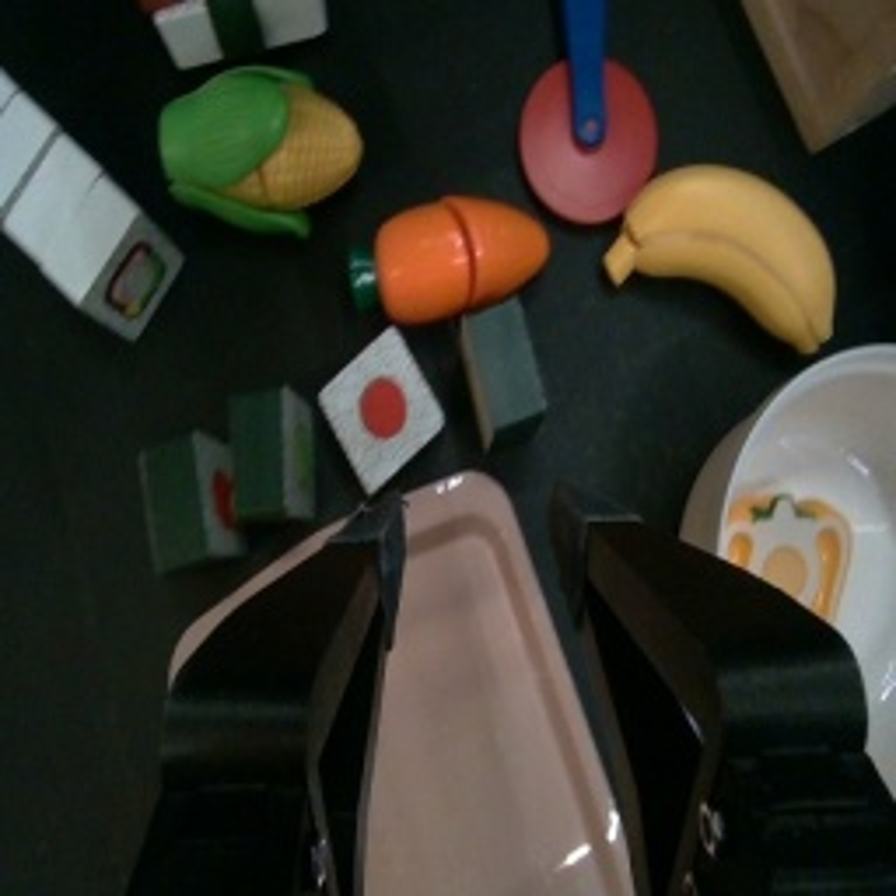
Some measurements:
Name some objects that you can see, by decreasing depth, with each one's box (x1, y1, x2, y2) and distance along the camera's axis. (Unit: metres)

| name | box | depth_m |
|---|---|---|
| red toy pizza cutter | [518, 0, 658, 224] | 0.238 |
| white bowl | [682, 343, 896, 794] | 0.221 |
| pink tray | [172, 472, 634, 896] | 0.221 |
| toy corn | [158, 66, 364, 238] | 0.218 |
| yellow toy banana | [606, 164, 836, 354] | 0.217 |
| white toy block | [318, 329, 444, 494] | 0.217 |
| orange toy carrot | [350, 196, 550, 326] | 0.214 |
| white toy block | [0, 70, 182, 340] | 0.209 |

